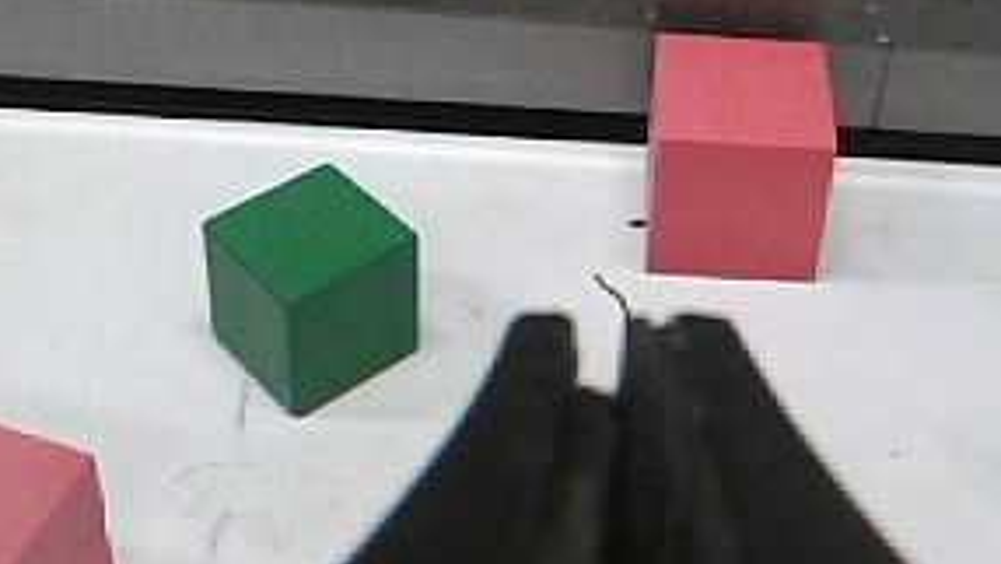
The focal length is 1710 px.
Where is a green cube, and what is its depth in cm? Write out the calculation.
Position in the image: (313, 267)
Opposite edges: (218, 338), (410, 228)
Size in the image = √((410 − 218)² + (338 − 228)²) = 221 px
Physical size ≈ 7.2 cm
Distance from the camera = focal length × physical size ÷ size in the image = 1710 × 7.2 ÷ 221 = 55.7 cm
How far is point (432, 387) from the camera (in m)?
0.541
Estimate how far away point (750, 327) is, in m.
0.574
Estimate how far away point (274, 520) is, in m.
0.496
